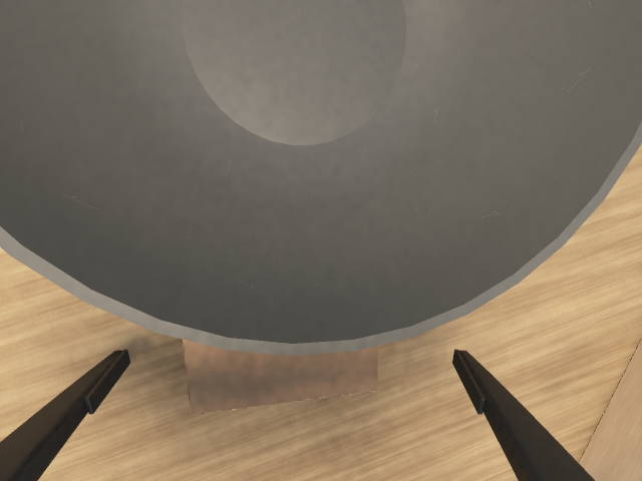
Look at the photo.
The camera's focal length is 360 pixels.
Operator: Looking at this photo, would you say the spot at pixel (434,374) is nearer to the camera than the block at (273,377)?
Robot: No.
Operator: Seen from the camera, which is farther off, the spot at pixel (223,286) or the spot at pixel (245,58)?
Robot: The spot at pixel (245,58).
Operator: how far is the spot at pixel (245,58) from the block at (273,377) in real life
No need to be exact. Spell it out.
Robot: Four inches.
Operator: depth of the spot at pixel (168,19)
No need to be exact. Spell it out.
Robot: Four inches.
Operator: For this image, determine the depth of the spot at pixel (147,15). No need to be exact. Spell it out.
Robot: Four inches.
